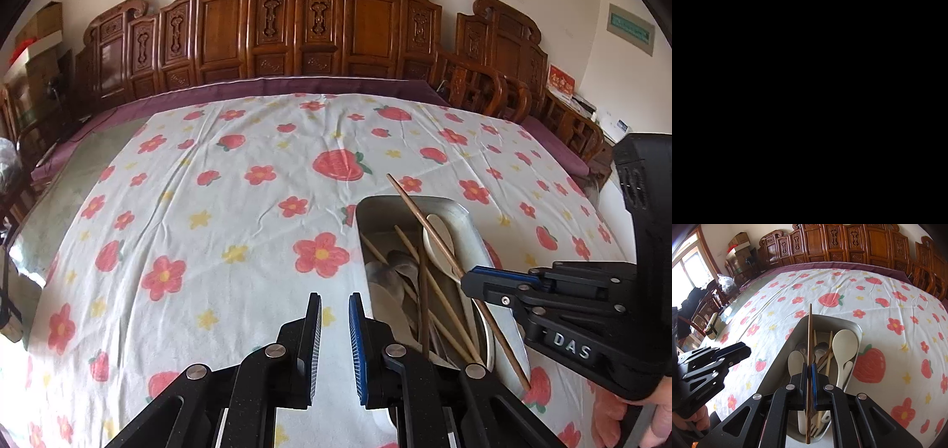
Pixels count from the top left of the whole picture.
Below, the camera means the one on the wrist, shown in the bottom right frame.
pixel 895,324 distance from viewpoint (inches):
8.2
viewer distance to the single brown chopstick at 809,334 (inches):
5.9
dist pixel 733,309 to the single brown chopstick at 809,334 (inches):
24.5
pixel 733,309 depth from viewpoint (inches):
20.3
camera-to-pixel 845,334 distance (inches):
7.4
